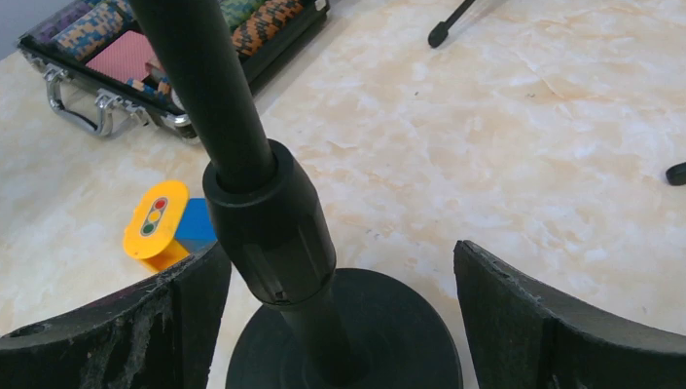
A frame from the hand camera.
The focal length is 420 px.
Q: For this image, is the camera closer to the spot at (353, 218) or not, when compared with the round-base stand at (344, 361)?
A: No.
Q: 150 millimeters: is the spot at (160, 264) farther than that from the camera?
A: Yes.
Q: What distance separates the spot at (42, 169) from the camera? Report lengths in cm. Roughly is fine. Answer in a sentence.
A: In this image, the depth of the spot at (42, 169) is roughly 39 centimeters.
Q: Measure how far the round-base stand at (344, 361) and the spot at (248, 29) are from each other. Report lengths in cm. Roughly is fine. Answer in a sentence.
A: The 3D distance between the round-base stand at (344, 361) and the spot at (248, 29) comes to 32 centimeters.
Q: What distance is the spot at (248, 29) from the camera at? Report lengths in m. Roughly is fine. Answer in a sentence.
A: Along the camera's viewing axis, the spot at (248, 29) is 0.39 meters out.
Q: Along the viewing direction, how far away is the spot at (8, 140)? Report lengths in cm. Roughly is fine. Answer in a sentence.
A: Relative to the camera, the spot at (8, 140) sits at a depth of 43 centimeters.
